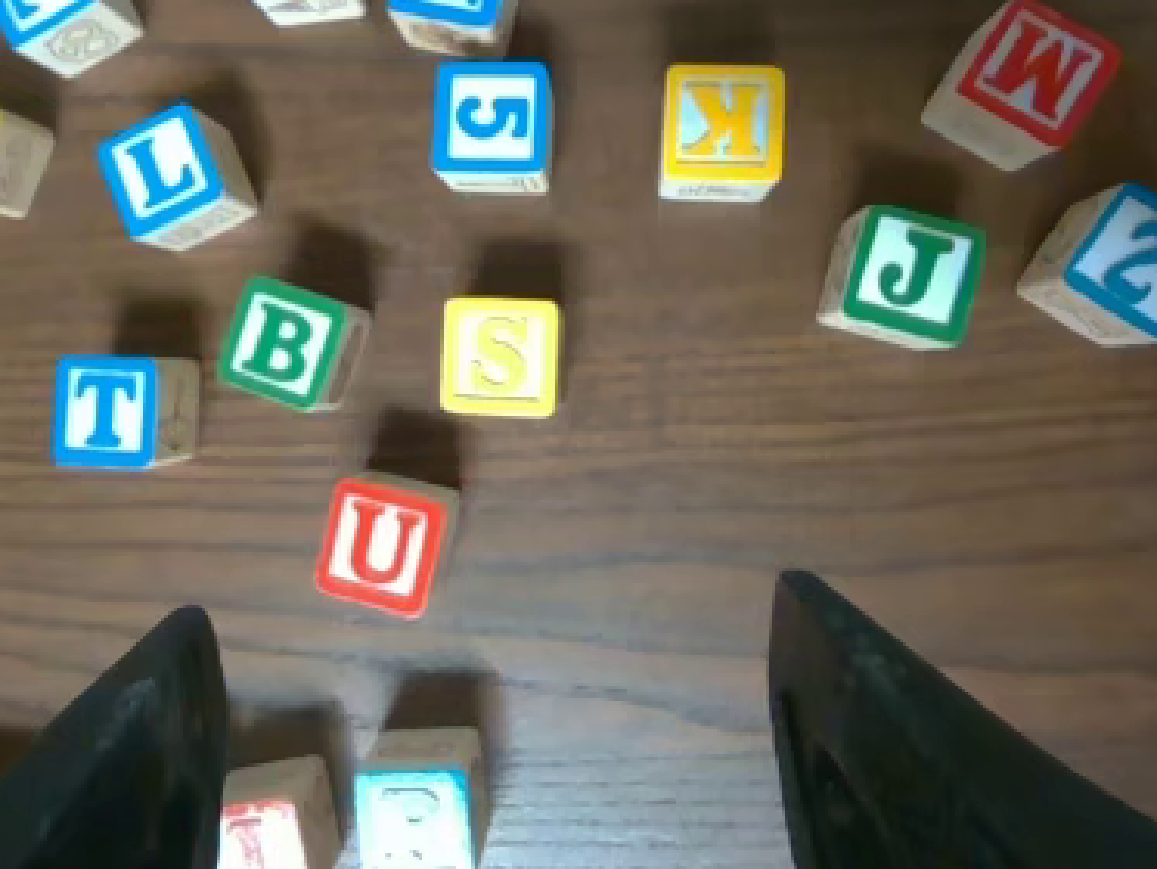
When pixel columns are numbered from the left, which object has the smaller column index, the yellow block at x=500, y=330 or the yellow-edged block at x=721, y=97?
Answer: the yellow block
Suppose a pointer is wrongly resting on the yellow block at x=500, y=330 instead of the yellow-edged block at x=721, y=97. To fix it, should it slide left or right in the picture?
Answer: right
